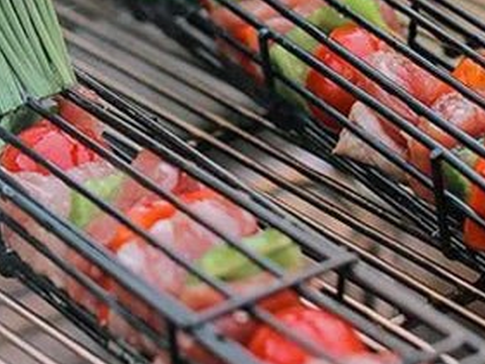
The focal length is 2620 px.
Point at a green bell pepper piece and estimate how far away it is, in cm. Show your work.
Position in the image: (245, 264)
Opposite edges: (197, 268), (299, 247)
Size in pixels = √((299 - 197)² + (268 - 247)²) = 104 px
True size ≈ 2.5 cm
Depth = focal length × true size / size in pixels = 2620 × 2.5 / 104 = 63.0 cm
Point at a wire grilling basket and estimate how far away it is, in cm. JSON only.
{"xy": [99, 211], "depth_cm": 65.4}
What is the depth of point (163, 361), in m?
0.624
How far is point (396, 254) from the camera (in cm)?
68.1
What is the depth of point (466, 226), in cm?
67.0
